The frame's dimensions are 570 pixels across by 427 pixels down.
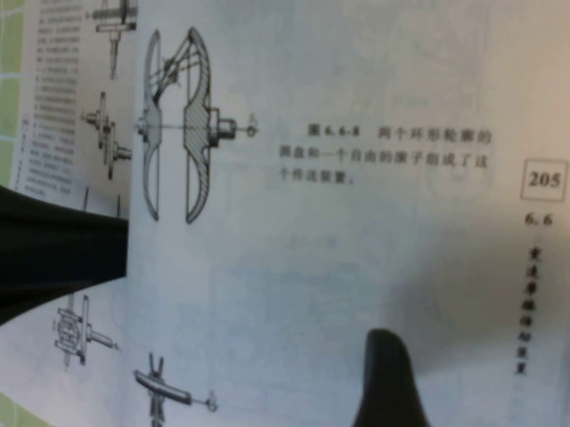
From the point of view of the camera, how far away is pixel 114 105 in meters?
0.241

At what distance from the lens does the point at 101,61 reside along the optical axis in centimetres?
24.7

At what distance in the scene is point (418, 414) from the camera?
0.277 ft

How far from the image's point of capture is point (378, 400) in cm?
8.7

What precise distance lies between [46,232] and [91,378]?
0.283 feet

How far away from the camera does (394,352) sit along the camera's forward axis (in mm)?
103

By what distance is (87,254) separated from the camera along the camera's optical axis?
220 millimetres

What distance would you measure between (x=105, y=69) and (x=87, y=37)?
0.076ft

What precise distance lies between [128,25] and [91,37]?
0.032m

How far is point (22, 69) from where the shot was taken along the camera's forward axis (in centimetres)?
31.1

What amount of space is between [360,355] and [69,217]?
0.449 ft

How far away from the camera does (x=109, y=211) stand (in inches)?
9.83

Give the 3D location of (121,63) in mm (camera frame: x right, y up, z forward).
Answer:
(-70, 70, 235)

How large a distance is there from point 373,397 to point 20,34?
0.309m

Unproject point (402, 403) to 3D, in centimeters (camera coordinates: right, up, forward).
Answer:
(1.9, -2.8, 8.7)

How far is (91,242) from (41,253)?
0.063 feet

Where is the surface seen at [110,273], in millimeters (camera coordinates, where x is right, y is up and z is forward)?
(-71, -20, 225)

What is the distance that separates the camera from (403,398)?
88mm
